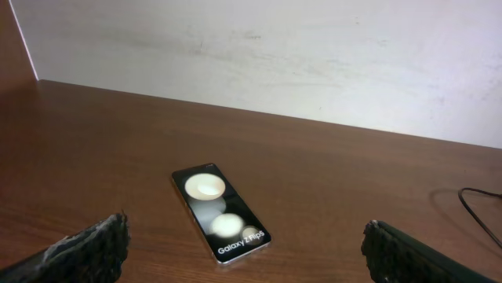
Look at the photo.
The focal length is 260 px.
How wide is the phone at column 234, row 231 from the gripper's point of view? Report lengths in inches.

2.7 inches

